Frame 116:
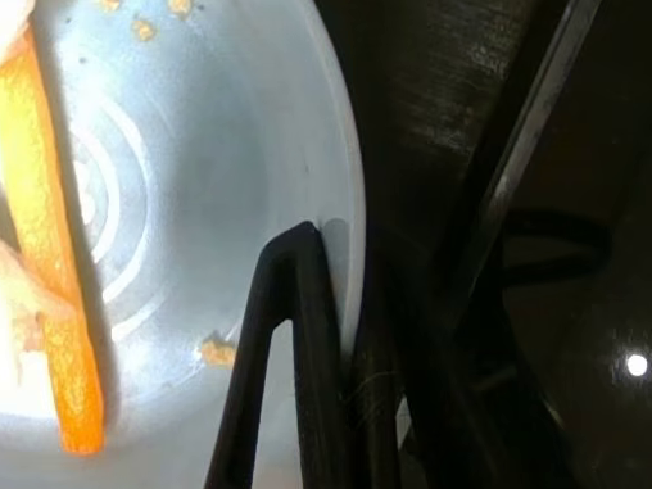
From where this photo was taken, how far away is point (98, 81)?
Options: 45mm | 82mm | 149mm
149mm
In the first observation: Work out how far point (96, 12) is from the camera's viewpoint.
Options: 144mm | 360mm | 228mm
144mm
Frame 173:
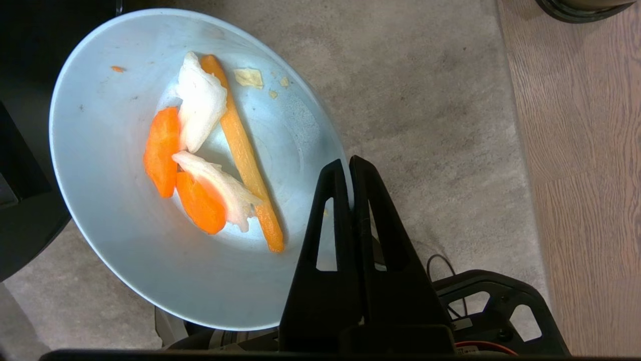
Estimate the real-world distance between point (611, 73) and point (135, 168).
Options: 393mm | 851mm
851mm
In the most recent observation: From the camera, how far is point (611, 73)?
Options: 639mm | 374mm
639mm
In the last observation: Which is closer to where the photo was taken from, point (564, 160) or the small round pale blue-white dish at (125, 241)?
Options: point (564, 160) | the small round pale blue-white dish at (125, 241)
the small round pale blue-white dish at (125, 241)
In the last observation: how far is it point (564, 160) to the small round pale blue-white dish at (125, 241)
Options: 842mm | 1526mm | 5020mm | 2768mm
842mm
